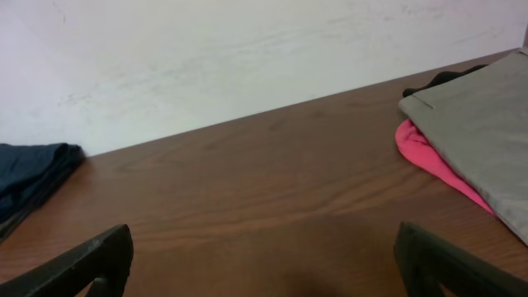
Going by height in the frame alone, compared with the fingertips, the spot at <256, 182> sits higher.
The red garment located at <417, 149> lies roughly 13.2 inches from the fingertips.
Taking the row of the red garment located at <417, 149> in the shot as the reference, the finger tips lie below it.
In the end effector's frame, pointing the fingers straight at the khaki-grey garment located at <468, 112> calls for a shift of 11.1 inches to the right and 1.4 inches down.
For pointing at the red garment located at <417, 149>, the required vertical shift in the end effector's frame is down.
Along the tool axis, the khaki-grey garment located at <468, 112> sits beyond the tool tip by 11.1 inches.
